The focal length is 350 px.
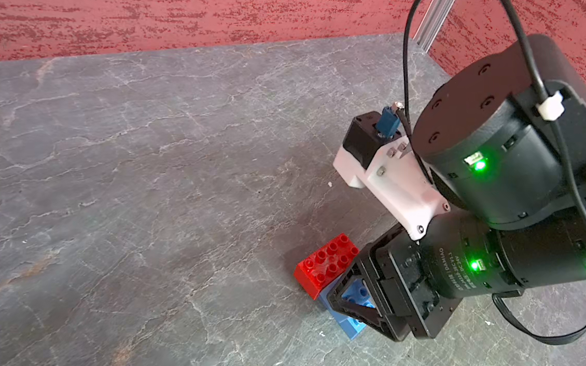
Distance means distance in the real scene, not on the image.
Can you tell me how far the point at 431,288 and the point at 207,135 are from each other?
317mm

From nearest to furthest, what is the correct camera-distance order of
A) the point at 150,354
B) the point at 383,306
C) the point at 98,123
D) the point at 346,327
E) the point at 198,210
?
the point at 383,306 → the point at 150,354 → the point at 346,327 → the point at 198,210 → the point at 98,123

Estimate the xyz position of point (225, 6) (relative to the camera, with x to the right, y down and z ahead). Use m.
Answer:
(-0.091, -0.236, 0.535)

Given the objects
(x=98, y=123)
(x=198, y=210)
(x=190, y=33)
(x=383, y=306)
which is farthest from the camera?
(x=190, y=33)

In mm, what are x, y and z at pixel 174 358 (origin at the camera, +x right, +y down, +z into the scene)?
(-92, 131, 290)

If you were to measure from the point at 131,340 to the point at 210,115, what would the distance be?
0.263 metres

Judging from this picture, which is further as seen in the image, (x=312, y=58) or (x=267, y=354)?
(x=312, y=58)

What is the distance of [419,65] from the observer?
71.9 centimetres

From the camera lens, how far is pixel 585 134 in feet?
0.411

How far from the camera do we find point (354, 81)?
61.2 centimetres

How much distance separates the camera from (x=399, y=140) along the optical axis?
24.5 centimetres

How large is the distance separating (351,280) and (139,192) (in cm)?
23.4

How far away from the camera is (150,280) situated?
32.5 cm

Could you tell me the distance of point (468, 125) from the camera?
0.456ft

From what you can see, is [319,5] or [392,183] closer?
[392,183]

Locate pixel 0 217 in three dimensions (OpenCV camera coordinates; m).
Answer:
(-0.238, 0.028, 0.331)

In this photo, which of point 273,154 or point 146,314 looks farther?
point 273,154

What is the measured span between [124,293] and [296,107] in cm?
32.1

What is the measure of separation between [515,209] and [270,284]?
0.248 meters

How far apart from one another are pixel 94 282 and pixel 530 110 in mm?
333

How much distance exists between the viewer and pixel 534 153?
0.435 feet

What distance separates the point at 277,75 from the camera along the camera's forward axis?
0.557 metres

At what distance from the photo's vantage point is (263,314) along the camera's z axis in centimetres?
32.7
